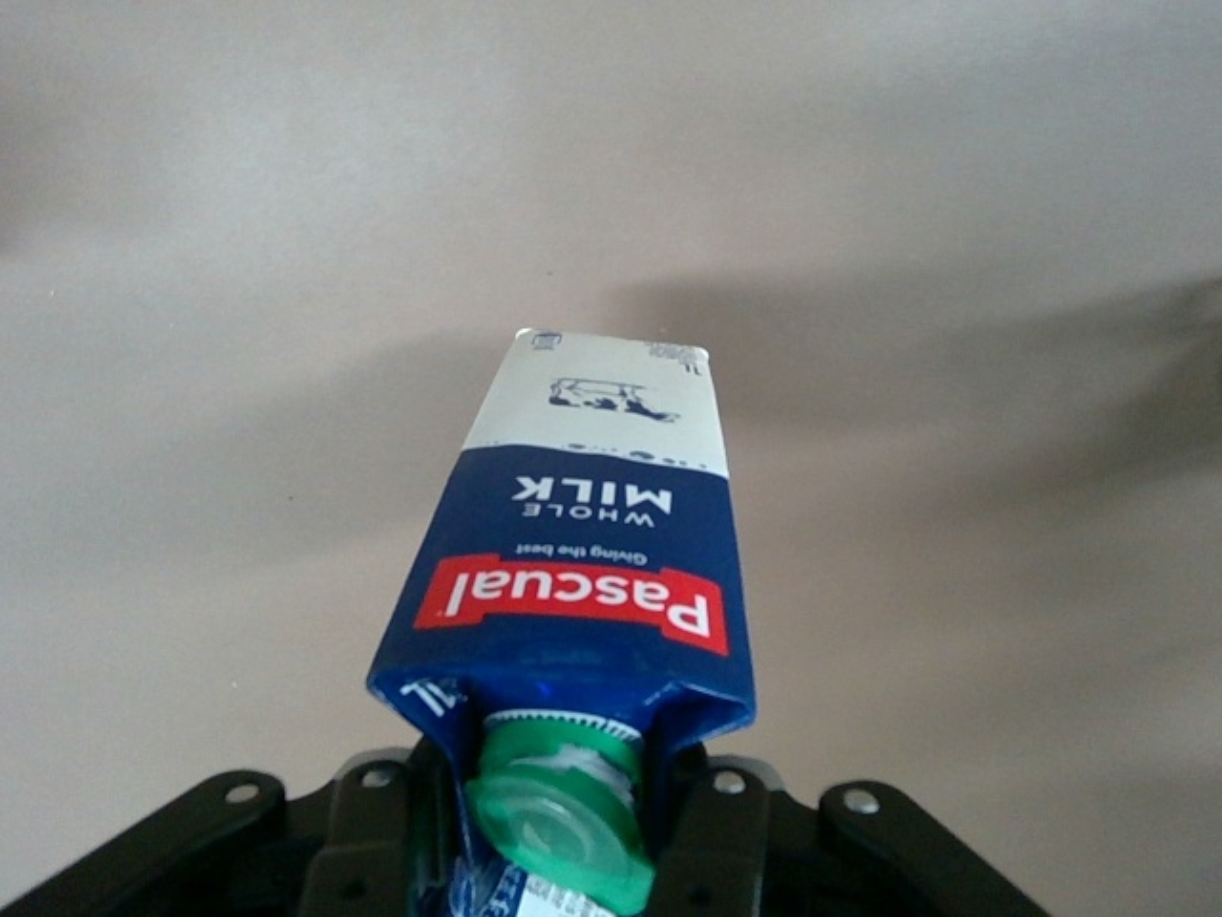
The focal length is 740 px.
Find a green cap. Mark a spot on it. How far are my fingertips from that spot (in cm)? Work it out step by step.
Where the fingertips would meet: pixel (570, 746), depth ≈ 16.4 cm
Green cap: pixel (554, 820), depth ≈ 12.2 cm
Ahead = object depth - fingertip depth = 12.2 - 16.4 = -4.2 cm
Right of the fingertips ≈ 0.0 cm
Down from the fingertips ≈ -0.4 cm
Distance = √(ahead² + right² + down²) = √((-4.2)² + 0.0² + (-0.4)²) = 4.2 cm
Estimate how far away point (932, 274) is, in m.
0.392
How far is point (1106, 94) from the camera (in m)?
0.358
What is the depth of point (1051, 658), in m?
0.496
